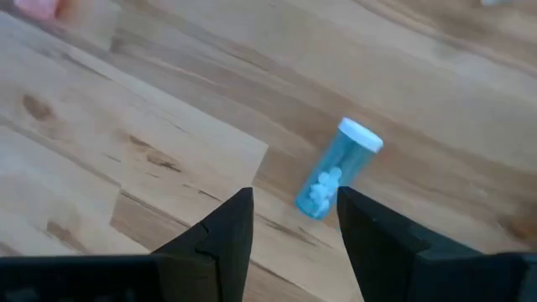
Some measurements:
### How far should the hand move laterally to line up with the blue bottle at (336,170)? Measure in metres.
0.029 metres right

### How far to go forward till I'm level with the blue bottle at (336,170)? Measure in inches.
Approx. 2.5 inches

